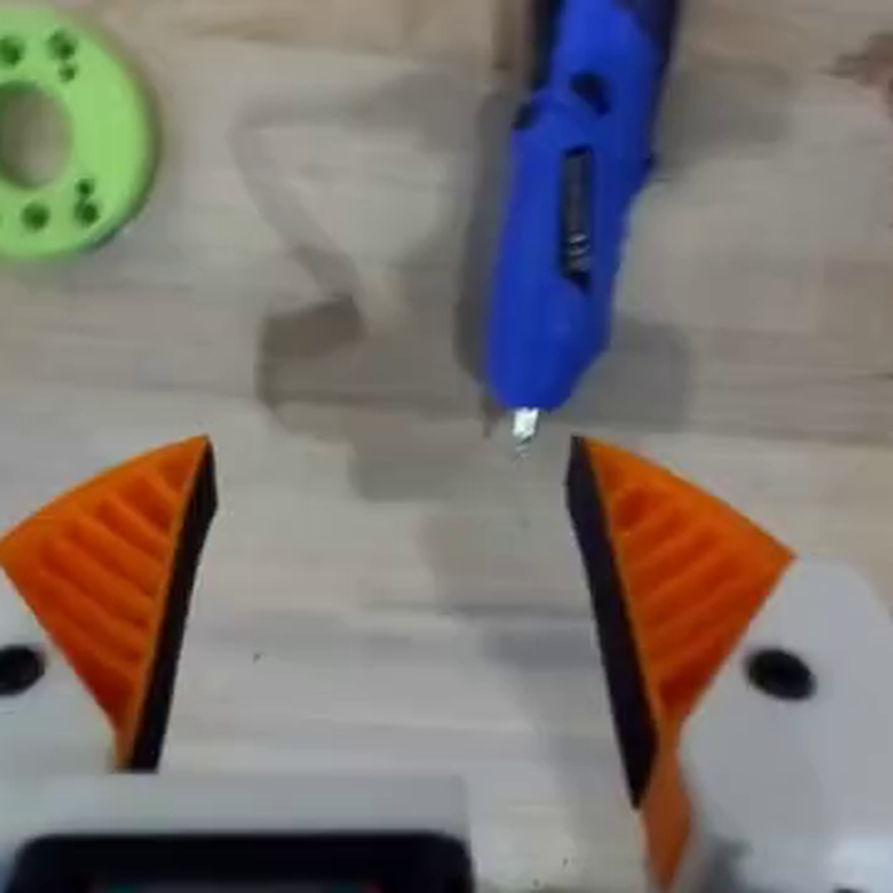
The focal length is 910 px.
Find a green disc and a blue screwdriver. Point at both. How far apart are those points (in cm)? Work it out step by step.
Green disc: pixel (11, 48), depth ≈ 33.0 cm
Blue screwdriver: pixel (584, 100), depth ≈ 31.6 cm
Difference in the image plane ≈ 20.7 cm
Depth difference = 33.0 − 31.6 = 1.4 cm
Total distance = √(difference in the image plane² + depth difference²) = √(20.7² + 1.4²) = 20.7 cm
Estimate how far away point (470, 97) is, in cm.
35.2
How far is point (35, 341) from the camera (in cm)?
37.0
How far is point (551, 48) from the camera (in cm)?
31.9
